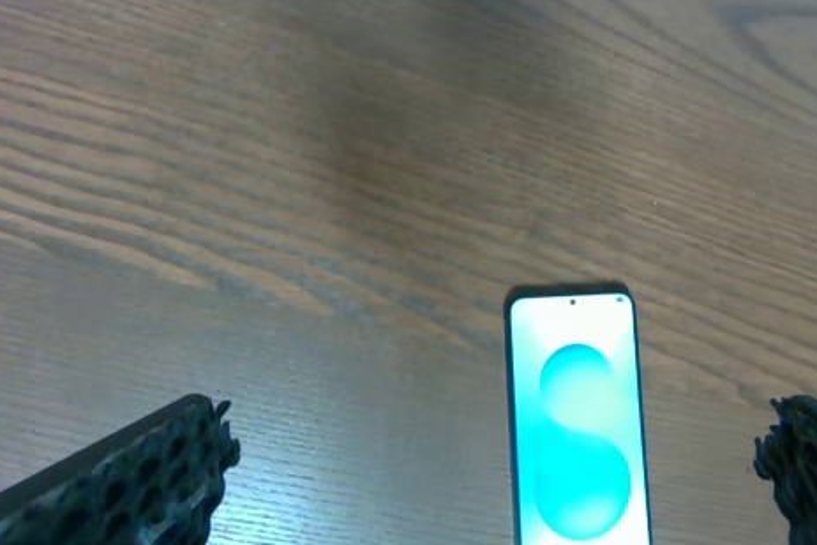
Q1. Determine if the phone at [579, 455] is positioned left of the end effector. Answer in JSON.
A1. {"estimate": false}

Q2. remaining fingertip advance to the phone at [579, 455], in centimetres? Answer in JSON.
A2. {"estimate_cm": 15.0}

